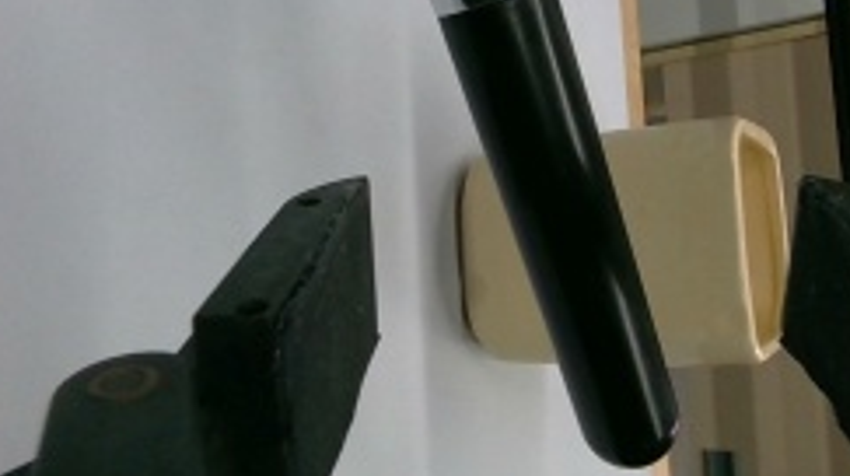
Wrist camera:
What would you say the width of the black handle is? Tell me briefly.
The black handle has a width of 1.5 cm.
